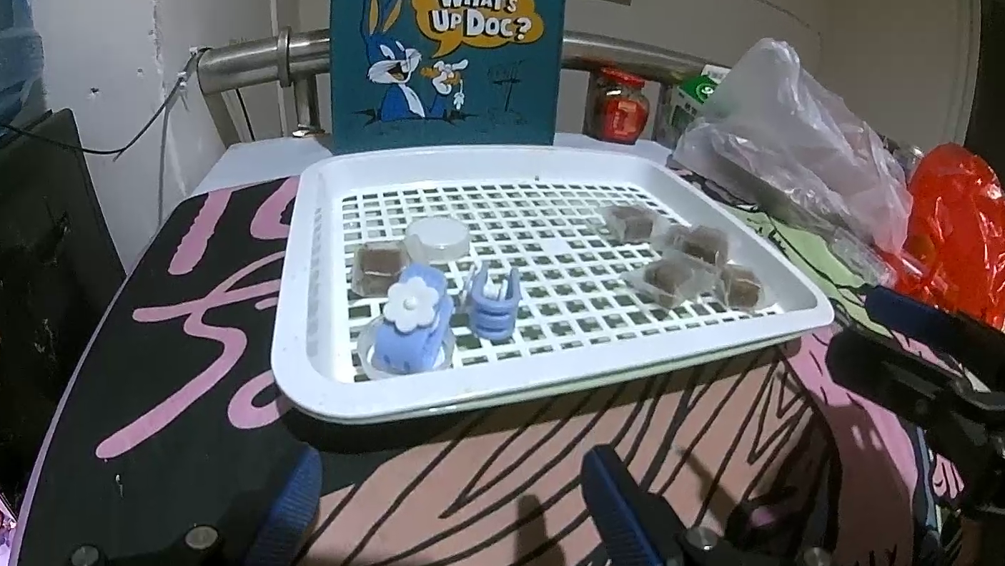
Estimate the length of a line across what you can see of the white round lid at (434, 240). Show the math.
Physical size ≈ 3.8 cm
Edge pixels: (404, 240), (469, 240)
Size in the image = 469 - 404 = 65 px
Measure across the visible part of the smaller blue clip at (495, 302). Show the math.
Physical size ≈ 2.4 cm
Edge pixels: (464, 298), (518, 306)
Size in the image = sqrt((518 - 464)^2 + (306 - 298)^2) = 55 px
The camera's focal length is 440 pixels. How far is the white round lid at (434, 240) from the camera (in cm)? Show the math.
Distance = focal length * physical size / size in the image = 440 * 3.8 / 65 = 25.7 cm
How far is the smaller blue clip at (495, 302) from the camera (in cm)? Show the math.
Distance = focal length * physical size / size in the image = 440 * 2.4 / 55 = 19.2 cm
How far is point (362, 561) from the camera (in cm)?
13.3
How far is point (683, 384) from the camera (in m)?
0.199
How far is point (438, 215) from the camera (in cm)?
29.9
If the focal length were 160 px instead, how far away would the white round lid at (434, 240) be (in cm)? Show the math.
Distance = focal length * physical size / size in the image = 160 * 3.8 / 65 = 9.4 cm
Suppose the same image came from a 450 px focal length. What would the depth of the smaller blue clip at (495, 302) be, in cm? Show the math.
Distance = focal length * physical size / size in the image = 450 * 2.4 / 55 = 19.6 cm
